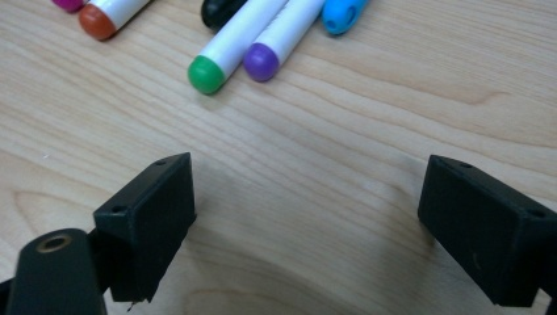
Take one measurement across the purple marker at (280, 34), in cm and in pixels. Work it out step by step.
Physical size ≈ 1.3 cm
Edges: (270, 26), (294, 44)
Size in the image = √((294 − 270)² + (44 − 26)²) = 30 px
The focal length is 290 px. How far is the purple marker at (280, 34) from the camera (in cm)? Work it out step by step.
Distance from the camera = focal length × physical size ÷ size in the image = 290 × 1.3 ÷ 30 = 12.6 cm
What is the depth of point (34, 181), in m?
0.11
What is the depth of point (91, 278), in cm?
4.8
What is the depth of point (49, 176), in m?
0.11
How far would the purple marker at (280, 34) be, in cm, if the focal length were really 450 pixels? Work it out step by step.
Distance from the camera = focal length × physical size ÷ size in the image = 450 × 1.3 ÷ 30 = 19.5 cm
